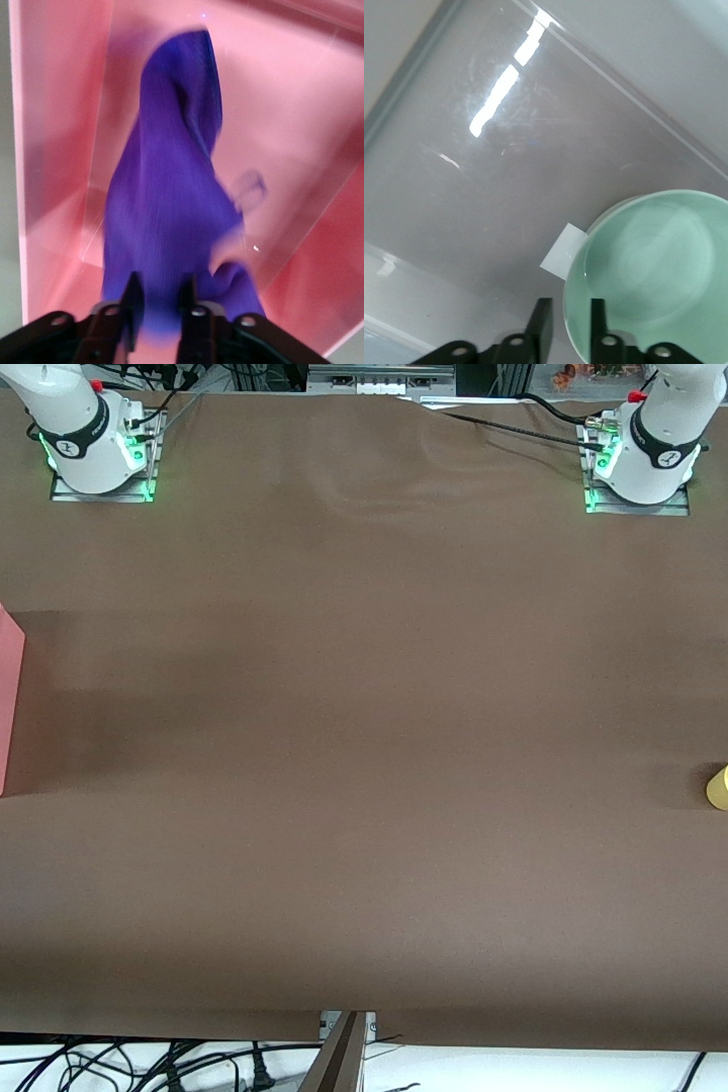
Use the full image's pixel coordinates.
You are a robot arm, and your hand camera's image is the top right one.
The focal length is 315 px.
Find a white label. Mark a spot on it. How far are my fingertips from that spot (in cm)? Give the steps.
Where the fingertips would meet: pixel (571, 317), depth: about 16.4 cm
White label: pixel (562, 252), depth: about 20.5 cm
Forward = object depth - fingertip depth = 20.5 - 16.4 = 4.1 cm
Right of the fingertips: about -0.8 cm
Down from the fingertips: about -2.7 cm
Distance = sqrt(forward^2 + right^2 + down^2) = sqrt(4.1^2 + (-0.8)^2 + (-2.7)^2) = 5.0 cm
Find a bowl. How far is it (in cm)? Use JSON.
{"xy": [678, 276], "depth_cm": 22.0}
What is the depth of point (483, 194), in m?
0.188
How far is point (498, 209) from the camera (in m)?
0.191
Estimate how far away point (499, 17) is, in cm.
16.8
